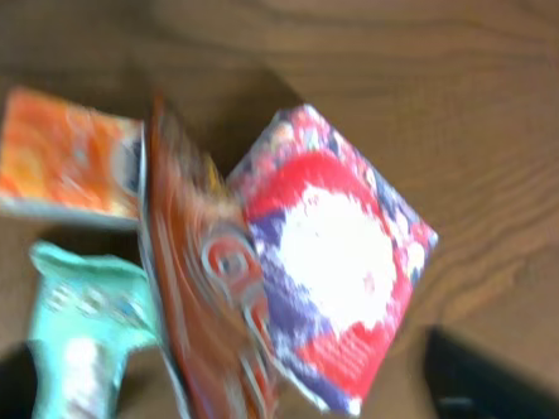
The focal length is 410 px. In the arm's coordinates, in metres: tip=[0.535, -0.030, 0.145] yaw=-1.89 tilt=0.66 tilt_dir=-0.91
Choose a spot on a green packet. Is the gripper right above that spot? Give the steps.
Green packet: at (95, 316)
Going straight down, the gripper lands at: (132, 319)
Error right in the picture ≈ -0.016 m
Error up in the picture ≈ 0.002 m
Picture right, in the arm's axes = (cos(yaw), sin(yaw)) = (cos(-1.89), sin(-1.89)) = (-0.314, -0.949)
Picture up, in the arm's axes = (-sin(yaw), cos(yaw)) = (0.949, -0.314)
Move = error right × picture right + error up × picture up = -0.016 × (-0.314, -0.949) + 0.002 × (0.949, -0.314) = (0.007, 0.015) m
Target = tip + move = (0.535, -0.030) + (0.007, 0.015) = (0.542, -0.015) m
Distance to move = √(0.007² + 0.015²) = 0.017 m
Lined up (within 0.02 m)? 0.017 < 0.02, so yes
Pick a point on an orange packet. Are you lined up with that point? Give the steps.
Orange packet: at (64, 178)
Going straight down, the gripper lands at: (132, 319)
Error right in the picture ≈ -0.031 m
Error up in the picture ≈ 0.063 m
Picture right, in the arm's axes = (cos(yaw), sin(yaw)) = (cos(-1.89), sin(-1.89)) = (-0.314, -0.949)
Picture up, in the arm's axes = (-sin(yaw), cos(yaw)) = (0.949, -0.314)
Move = error right × picture right + error up × picture up = -0.031 × (-0.314, -0.949) + 0.063 × (0.949, -0.314) = (0.070, 0.010) m
Target = tip + move = (0.535, -0.030) + (0.070, 0.010) = (0.605, -0.020) m
Distance to move = √(0.070² + 0.010²) = 0.071 m
Lined up (within 0.02 m)? 0.071 ≥ 0.02, so no
